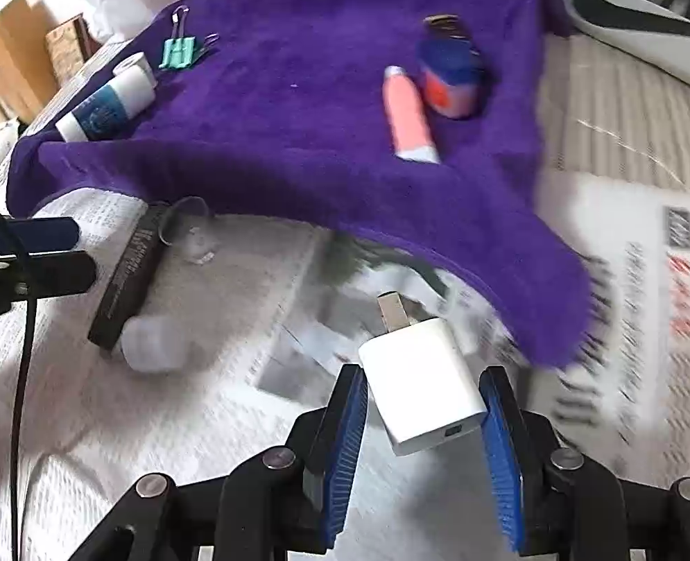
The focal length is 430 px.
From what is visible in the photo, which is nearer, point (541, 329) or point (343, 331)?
point (541, 329)

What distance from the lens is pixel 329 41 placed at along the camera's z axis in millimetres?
264

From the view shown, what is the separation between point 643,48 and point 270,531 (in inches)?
11.40

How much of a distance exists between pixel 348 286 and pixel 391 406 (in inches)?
2.79

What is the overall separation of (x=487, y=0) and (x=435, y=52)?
10.7 cm

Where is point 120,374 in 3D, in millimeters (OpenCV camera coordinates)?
(-104, 42, 171)

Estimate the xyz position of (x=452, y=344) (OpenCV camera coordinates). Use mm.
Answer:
(27, 17, 106)

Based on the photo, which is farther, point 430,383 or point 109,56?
point 109,56

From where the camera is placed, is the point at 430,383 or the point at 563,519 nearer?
the point at 563,519

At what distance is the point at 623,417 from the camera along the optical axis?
4.33 inches

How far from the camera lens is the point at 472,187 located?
0.13m

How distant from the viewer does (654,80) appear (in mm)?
188

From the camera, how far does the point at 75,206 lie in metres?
0.25

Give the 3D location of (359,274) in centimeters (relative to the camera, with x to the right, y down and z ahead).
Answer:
(0.6, -0.2, 16.7)

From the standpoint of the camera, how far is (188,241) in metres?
0.20

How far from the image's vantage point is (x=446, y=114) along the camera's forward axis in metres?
0.19

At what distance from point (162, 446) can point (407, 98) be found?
18.9 cm

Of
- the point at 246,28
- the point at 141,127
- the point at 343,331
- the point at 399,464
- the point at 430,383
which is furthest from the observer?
the point at 246,28

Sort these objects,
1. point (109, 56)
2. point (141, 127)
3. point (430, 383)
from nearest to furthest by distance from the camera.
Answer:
1. point (430, 383)
2. point (141, 127)
3. point (109, 56)

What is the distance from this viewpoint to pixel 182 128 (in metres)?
0.25

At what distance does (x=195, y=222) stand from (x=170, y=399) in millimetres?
90

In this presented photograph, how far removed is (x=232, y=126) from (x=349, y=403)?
0.629 ft

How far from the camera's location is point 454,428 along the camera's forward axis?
0.327ft
